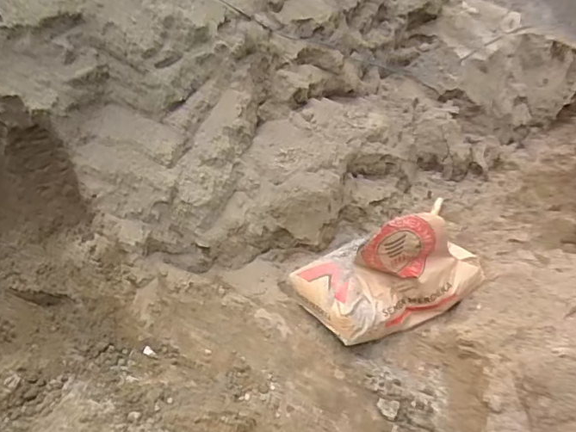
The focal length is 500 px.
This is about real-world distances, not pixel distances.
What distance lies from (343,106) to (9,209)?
1291 millimetres

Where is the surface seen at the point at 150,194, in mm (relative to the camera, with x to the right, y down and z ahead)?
(-454, -72, 1630)

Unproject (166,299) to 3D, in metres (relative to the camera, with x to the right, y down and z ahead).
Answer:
(-0.406, 0.278, 1.656)

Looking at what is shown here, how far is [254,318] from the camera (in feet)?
5.533

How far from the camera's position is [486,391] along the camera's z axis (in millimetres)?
1383

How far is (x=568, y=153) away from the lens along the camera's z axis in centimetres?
246.6

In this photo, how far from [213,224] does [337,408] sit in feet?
2.311

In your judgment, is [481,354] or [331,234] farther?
[331,234]

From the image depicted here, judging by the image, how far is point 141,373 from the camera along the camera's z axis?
135.0 centimetres

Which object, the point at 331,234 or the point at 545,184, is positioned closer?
the point at 331,234

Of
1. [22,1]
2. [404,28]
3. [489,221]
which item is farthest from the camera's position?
[404,28]

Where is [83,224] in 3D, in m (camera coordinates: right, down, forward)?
(-0.700, 0.028, 1.682)

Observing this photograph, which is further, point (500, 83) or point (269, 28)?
point (500, 83)

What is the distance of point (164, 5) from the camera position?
159.0 cm

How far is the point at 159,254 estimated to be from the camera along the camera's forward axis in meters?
1.682

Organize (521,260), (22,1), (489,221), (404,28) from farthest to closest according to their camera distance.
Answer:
1. (404,28)
2. (489,221)
3. (521,260)
4. (22,1)

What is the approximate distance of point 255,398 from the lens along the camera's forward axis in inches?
56.03

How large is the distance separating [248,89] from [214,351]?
910 millimetres

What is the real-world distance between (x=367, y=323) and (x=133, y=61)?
1080 mm

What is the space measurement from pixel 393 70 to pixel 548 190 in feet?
2.820

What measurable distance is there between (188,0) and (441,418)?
58.40 inches

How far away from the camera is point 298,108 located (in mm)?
1902

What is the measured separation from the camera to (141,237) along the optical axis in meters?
1.655
